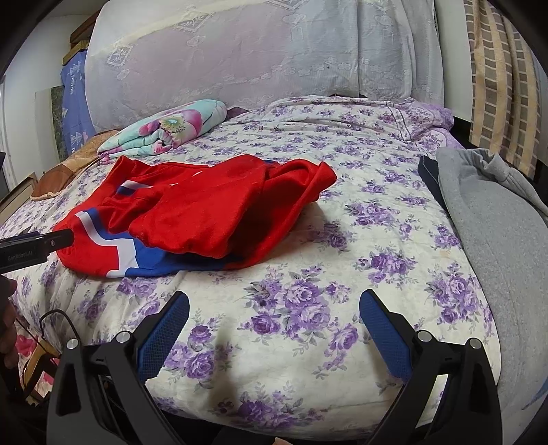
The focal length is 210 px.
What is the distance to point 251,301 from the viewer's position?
0.16m

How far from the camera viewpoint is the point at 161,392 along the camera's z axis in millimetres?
100

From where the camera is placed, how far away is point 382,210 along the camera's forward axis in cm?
26.9

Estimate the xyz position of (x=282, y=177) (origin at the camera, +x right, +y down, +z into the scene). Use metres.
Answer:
(0.006, -0.046, 0.170)

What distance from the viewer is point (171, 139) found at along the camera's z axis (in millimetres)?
552

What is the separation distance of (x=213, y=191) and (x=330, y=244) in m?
0.13

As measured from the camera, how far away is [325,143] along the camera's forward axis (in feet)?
1.74

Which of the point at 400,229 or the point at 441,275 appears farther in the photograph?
the point at 400,229

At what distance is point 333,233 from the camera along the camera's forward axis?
22.9 cm

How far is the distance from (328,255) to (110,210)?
0.34 m

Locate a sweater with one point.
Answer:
(496, 232)

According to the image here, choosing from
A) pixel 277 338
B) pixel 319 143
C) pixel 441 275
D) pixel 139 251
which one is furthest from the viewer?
pixel 319 143

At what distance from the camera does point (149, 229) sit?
168 mm

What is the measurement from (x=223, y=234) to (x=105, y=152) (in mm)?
843

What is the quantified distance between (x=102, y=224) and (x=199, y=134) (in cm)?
53.8

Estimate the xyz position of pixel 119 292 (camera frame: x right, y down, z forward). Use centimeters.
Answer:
(-16.2, 6.2, 16.9)

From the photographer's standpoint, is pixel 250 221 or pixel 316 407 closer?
pixel 316 407

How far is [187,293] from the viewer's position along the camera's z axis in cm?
17.0
